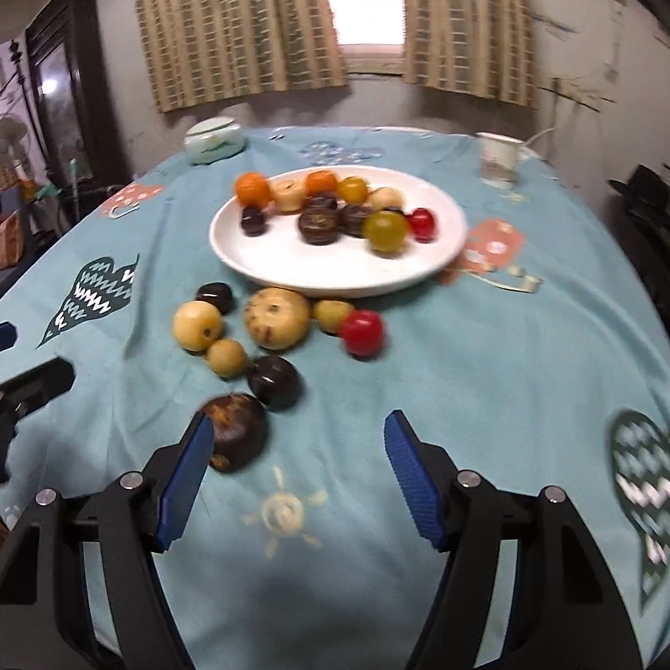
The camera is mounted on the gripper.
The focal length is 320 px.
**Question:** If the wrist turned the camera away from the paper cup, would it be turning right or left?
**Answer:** left

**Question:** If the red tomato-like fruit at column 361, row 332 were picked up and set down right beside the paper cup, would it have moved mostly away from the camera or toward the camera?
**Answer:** away from the camera

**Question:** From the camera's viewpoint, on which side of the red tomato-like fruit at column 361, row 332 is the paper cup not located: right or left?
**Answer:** left

